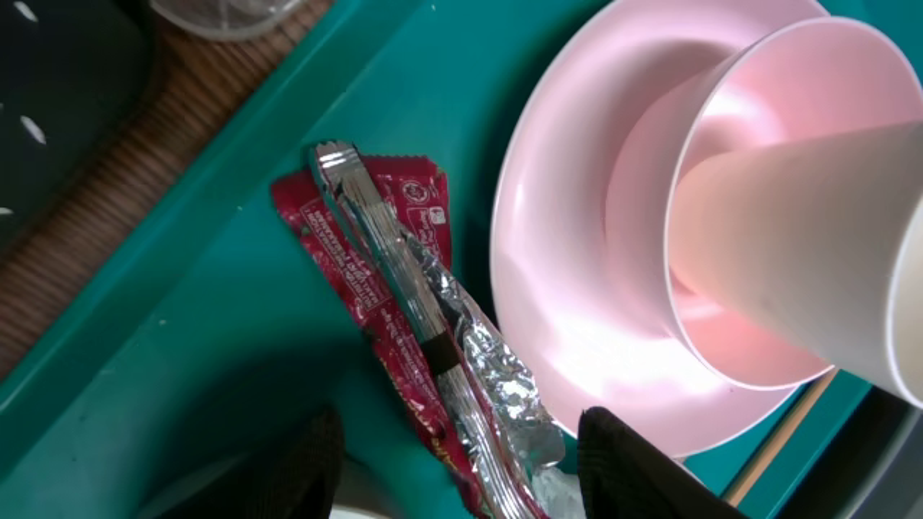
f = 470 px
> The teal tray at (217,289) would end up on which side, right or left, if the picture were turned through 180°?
right
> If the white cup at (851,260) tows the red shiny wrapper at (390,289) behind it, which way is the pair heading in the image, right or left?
right
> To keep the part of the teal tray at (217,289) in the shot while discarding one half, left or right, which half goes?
right
